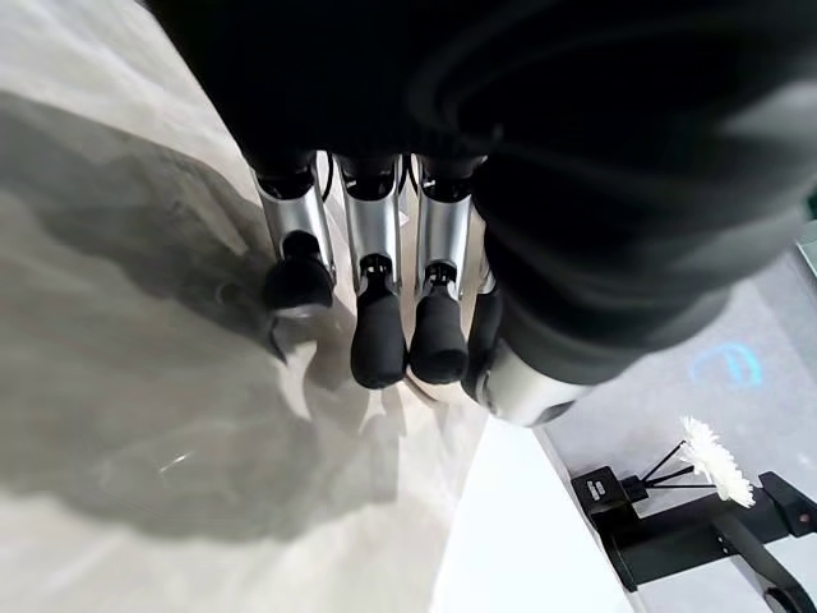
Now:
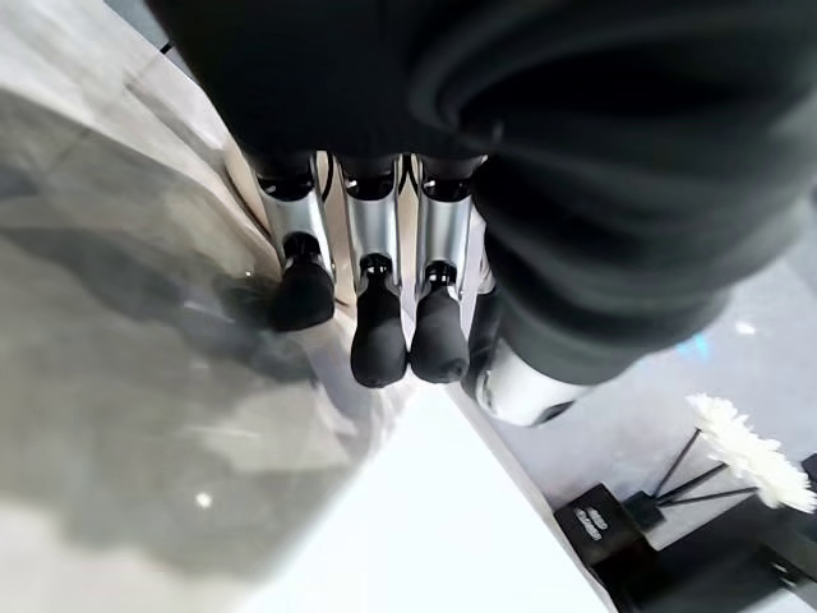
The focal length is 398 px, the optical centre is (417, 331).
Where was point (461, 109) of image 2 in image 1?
on the gripper
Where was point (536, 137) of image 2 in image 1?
on the gripper
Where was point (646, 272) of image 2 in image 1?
on the gripper
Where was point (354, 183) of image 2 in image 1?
on the gripper
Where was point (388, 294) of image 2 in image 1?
on the gripper
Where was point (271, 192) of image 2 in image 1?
on the gripper
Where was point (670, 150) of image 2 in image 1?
on the gripper
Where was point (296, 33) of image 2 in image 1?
on the gripper
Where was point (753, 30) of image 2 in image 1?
on the gripper
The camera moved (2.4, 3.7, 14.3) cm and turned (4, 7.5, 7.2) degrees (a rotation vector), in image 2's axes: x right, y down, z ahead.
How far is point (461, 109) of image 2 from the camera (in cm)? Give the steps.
In image 1: it moves with the camera, so can't triangulate
Depth by eye ~ 4.9 cm
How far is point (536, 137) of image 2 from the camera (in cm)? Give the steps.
In image 1: it moves with the camera, so can't triangulate
Depth by eye ~ 5.0 cm
